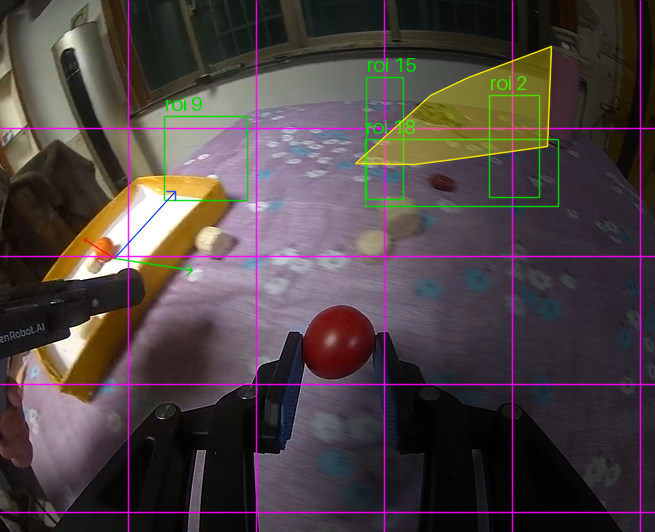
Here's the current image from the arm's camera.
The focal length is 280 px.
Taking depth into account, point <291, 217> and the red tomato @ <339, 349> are 218 mm apart.
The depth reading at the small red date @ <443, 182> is 285 mm.
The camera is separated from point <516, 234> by 228 mm.
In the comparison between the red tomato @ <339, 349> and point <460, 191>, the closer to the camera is the red tomato @ <339, 349>.
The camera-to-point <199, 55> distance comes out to 1135 mm.
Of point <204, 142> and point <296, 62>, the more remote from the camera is point <204, 142>.
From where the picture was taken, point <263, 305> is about 225 mm away.
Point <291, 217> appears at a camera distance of 299 mm.
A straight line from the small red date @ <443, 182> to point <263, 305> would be 232 mm long.
